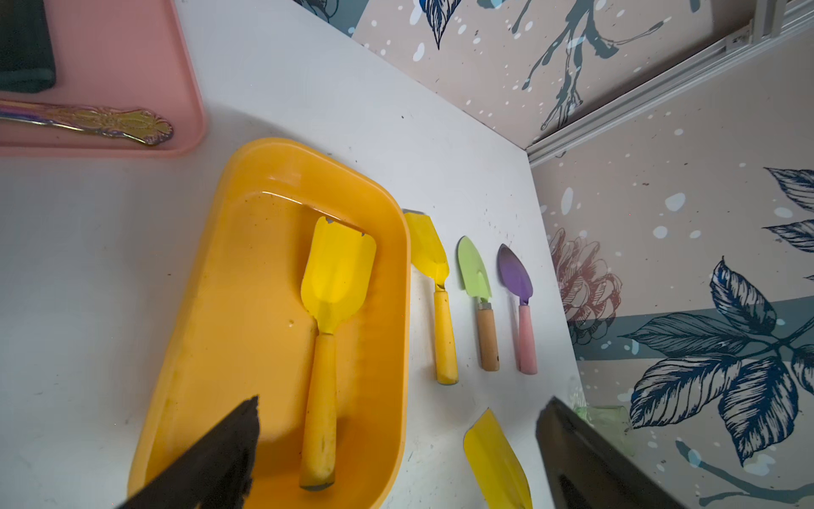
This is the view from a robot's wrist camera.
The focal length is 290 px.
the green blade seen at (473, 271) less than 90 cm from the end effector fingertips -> Yep.
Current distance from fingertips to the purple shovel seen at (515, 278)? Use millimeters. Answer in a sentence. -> The distance from the fingertips to the purple shovel seen at (515, 278) is 447 mm.
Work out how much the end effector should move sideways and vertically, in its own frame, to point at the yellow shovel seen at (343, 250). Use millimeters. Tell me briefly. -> Go 57 mm to the left and 38 mm down.
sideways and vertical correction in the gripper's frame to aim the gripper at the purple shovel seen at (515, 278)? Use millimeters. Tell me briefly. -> Go 198 mm to the right and 179 mm down.
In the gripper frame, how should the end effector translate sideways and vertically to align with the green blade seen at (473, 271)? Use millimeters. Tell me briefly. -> Move 108 mm to the right and 137 mm down.
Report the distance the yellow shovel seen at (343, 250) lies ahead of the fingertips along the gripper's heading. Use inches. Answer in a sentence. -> The approach depth from the fingertips to the yellow shovel seen at (343, 250) is about 7.3 in.
